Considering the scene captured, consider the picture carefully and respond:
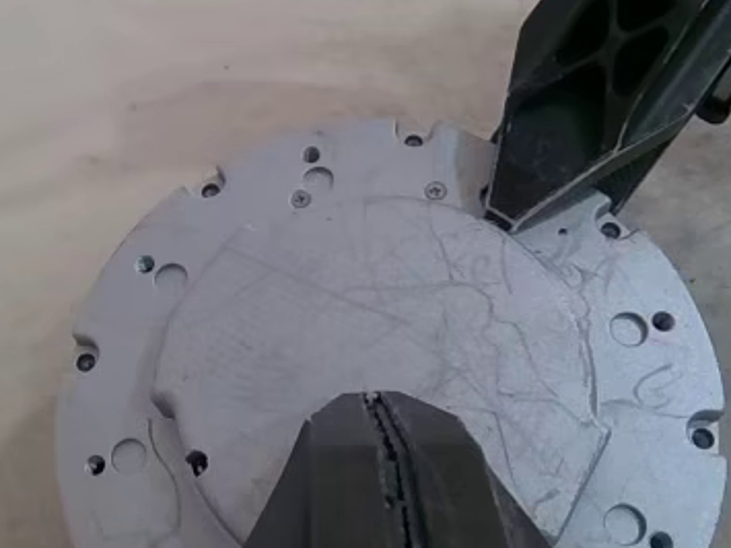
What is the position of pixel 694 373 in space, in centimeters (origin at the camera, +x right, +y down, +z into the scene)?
(4.6, 1.4, 11.7)

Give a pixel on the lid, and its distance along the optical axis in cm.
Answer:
[384, 326], 11.6 cm

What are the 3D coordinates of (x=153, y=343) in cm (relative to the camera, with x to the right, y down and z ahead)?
(-3.1, 1.0, 11.6)

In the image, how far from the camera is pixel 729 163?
20.8cm

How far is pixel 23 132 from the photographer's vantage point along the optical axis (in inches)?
7.89

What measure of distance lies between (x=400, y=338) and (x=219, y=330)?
1.01 inches

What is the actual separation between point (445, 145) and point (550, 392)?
4.7cm

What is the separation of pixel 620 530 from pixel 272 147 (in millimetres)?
81

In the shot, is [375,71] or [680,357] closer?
[680,357]

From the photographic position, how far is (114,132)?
0.203 meters

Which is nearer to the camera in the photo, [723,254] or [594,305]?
[594,305]

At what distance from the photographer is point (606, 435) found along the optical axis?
0.108 metres

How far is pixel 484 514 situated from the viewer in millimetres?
67

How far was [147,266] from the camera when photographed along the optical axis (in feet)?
0.418

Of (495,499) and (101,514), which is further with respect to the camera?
(101,514)

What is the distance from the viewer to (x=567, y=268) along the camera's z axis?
0.124m

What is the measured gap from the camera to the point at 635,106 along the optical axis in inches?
4.82

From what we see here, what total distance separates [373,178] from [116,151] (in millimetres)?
90
